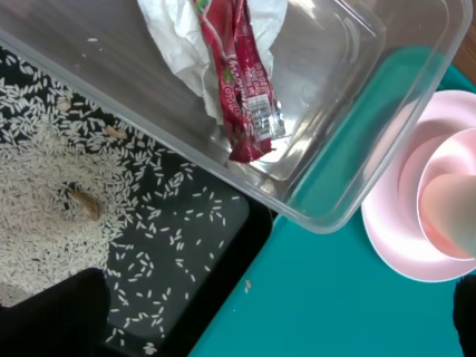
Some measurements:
You point straight at the tray located at <328, 306> after moving 2 inches right and 8 inches down.
The distance separating the red sauce packet located at <251, 115> from the fingertips is 7 inches.
Projected onto the approach axis, the distance from the fingertips to the tray located at <328, 306> comes to 7 inches.
